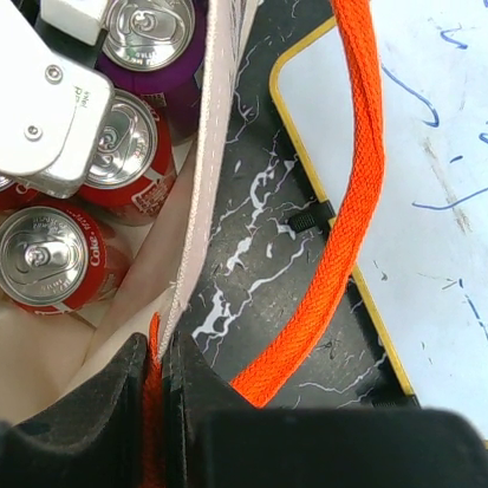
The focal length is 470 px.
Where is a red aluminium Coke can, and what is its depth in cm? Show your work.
Pixel: (58, 260)
Edges: (26, 310), (85, 214)
Span in pixels = √((85 − 26)² + (310 − 214)²) = 113 px
True span ≈ 6.2 cm
Distance = focal length × true span ÷ span in pixels = 470 × 6.2 ÷ 113 = 25.8 cm
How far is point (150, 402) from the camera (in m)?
0.12
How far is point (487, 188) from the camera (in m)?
0.27
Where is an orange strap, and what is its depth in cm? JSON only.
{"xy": [297, 347], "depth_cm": 12.9}
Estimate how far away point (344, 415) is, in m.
0.03
